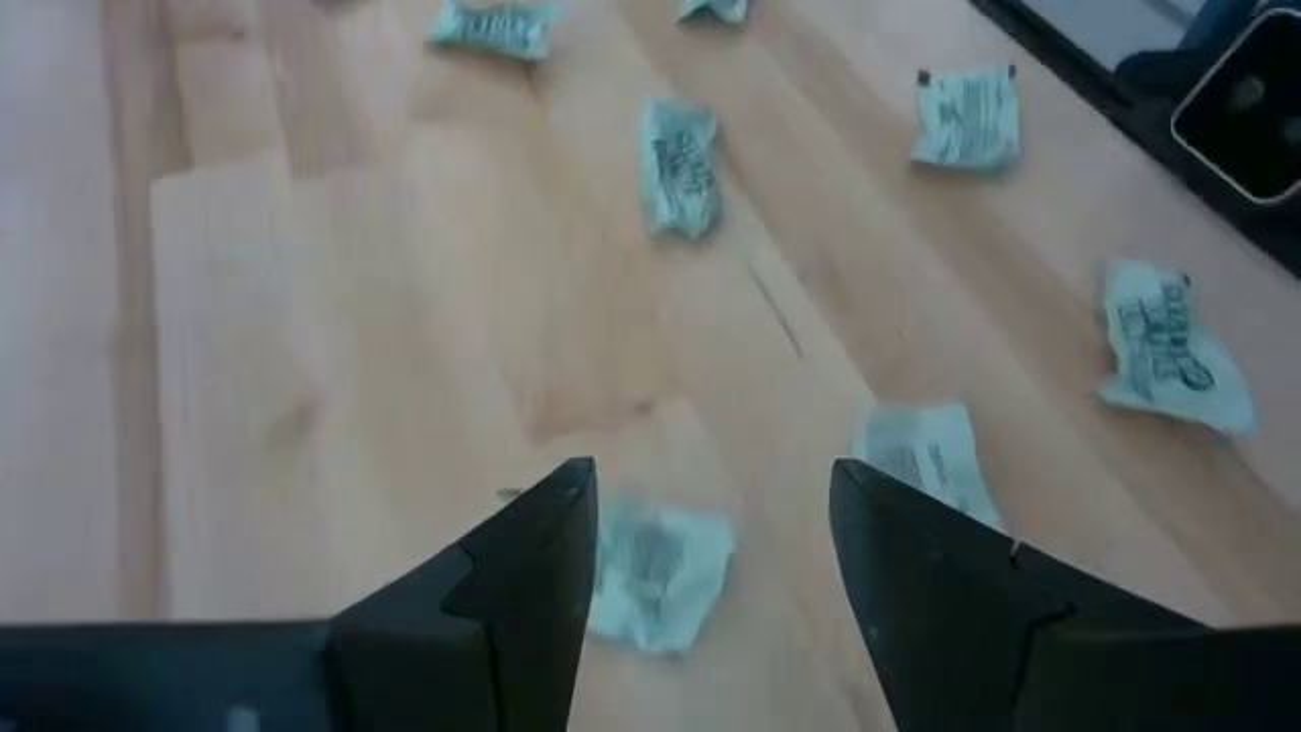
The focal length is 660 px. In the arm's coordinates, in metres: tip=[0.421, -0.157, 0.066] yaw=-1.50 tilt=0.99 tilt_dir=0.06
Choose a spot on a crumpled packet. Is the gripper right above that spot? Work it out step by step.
Crumpled packet: at (655, 574)
Where the gripper would land: (700, 579)
Gap right in the picture ≈ -0.010 m
Gap up in the picture ≈ 0.001 m
Picture right, in the arm's axes = (cos(yaw), sin(yaw)) = (cos(-1.50), sin(-1.50)) = (0.071, -0.997)
Picture up, in the arm's axes = (-sin(yaw), cos(yaw)) = (0.997, 0.071)
Move = gap right × picture right + gap up × picture up = -0.010 × (0.071, -0.997) + 0.001 × (0.997, 0.071) = (0.000, 0.010) m
Goal = tip + move = (0.421, -0.157) + (0.000, 0.010) = (0.421, -0.147) m
Distance to move = √(0.000² + 0.010²) = 0.010 m
Lined up (within 0.02 m)? 0.010 < 0.02, so yes
